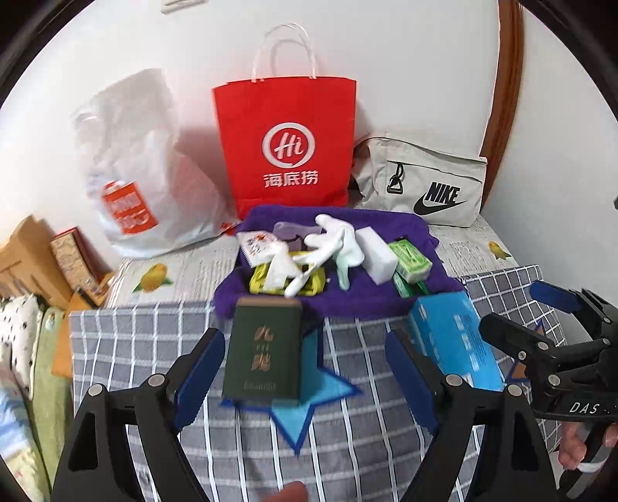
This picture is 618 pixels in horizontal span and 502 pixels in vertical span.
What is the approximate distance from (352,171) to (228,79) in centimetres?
32.5

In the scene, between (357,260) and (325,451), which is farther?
(357,260)

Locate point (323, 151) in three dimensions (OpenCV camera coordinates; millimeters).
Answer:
(31, -201, 373)

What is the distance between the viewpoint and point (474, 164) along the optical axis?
41.3 centimetres

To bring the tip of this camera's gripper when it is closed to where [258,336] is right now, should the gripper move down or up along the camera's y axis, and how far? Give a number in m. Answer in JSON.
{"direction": "down", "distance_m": 0.039}

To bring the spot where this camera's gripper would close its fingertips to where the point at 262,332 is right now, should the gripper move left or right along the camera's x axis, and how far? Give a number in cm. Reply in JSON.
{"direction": "left", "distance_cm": 4.5}

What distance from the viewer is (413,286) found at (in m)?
0.351

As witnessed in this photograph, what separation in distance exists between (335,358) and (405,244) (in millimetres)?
221

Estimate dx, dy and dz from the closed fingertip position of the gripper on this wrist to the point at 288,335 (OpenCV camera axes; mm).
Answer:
(-17, 38, 116)

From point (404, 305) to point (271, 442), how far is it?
24.8cm

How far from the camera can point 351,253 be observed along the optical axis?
30.7 centimetres

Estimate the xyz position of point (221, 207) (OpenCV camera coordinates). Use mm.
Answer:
(-163, -117, 433)

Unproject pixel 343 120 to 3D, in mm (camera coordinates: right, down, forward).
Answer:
(63, -243, 333)

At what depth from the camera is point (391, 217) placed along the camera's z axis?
441 millimetres

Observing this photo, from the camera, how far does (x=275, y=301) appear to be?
0.899ft

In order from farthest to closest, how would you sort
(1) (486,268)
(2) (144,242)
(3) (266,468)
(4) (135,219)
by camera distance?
(1) (486,268) → (2) (144,242) → (4) (135,219) → (3) (266,468)

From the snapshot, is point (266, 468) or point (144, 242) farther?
point (144, 242)

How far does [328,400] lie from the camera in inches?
9.90

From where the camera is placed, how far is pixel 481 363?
0.212 meters

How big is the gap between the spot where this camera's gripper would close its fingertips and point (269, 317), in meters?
0.136

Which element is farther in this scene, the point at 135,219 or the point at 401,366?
the point at 135,219

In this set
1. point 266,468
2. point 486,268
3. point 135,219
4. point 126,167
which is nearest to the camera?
point 266,468

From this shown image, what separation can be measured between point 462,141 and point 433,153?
0.830 ft

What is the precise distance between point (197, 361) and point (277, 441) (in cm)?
20.7

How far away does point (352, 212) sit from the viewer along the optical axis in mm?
440

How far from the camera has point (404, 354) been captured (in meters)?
0.092

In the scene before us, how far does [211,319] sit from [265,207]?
0.235 m
